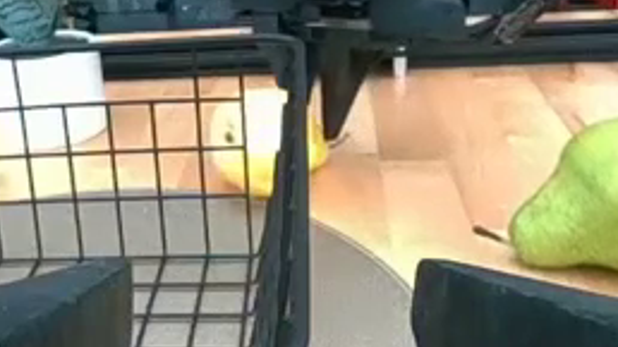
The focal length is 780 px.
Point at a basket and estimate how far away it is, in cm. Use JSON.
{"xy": [13, 211], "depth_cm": 54.6}
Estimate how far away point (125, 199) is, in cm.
51.0
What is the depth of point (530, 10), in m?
0.731
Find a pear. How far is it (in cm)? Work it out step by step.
Pixel: (614, 211)
Opposite edges: (607, 120), (607, 266)
Size in pixels = 266 - 120 = 146 px
True size ~ 7.6 cm
Distance = focal length * true size / size in pixels = 780 * 7.6 / 146 = 40.6 cm
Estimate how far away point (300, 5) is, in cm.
50.2
